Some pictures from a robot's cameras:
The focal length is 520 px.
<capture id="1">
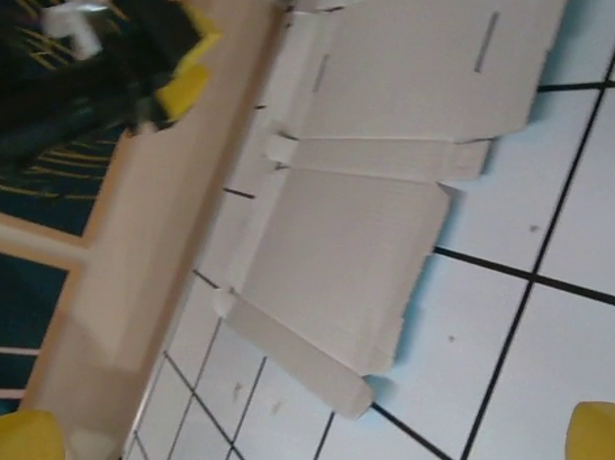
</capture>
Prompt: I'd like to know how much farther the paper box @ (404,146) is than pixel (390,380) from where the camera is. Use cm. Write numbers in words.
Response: six centimetres

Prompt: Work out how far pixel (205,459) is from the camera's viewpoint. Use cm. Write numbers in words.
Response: forty-four centimetres

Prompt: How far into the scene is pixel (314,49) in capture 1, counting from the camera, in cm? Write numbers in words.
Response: fifty-two centimetres

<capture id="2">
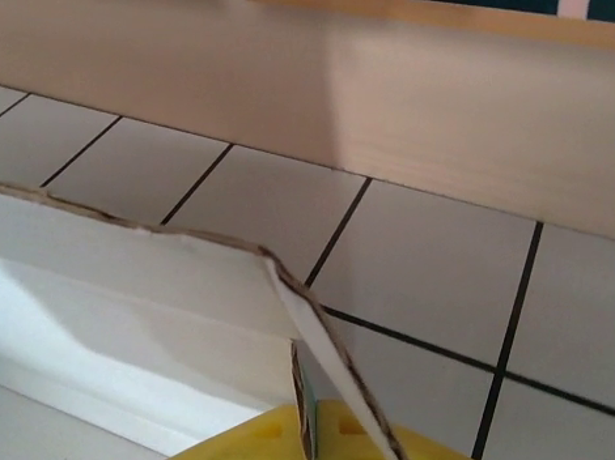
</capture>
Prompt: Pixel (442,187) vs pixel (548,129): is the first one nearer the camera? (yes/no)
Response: no

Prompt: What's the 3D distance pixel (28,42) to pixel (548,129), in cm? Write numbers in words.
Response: thirty-six centimetres

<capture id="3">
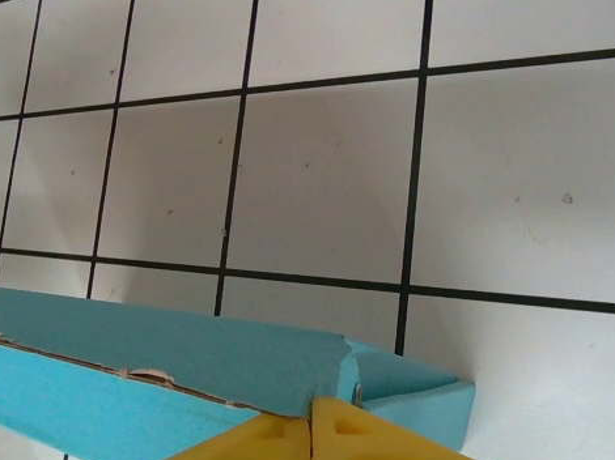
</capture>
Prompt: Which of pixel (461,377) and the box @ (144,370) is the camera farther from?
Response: pixel (461,377)

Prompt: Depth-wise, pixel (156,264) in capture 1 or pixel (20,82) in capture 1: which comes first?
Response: pixel (20,82) in capture 1

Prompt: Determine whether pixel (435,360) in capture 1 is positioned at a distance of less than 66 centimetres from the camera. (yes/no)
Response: yes

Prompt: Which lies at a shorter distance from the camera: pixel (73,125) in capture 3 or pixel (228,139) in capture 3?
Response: pixel (228,139) in capture 3

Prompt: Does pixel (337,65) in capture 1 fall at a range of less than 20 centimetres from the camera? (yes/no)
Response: no

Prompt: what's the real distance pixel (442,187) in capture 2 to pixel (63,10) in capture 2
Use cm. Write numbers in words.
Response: twenty-seven centimetres

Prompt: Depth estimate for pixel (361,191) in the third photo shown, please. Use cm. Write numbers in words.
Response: twenty-five centimetres

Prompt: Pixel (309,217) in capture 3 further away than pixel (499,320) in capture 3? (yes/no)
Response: yes

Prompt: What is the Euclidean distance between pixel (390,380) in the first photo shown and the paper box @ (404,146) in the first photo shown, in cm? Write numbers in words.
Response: sixteen centimetres

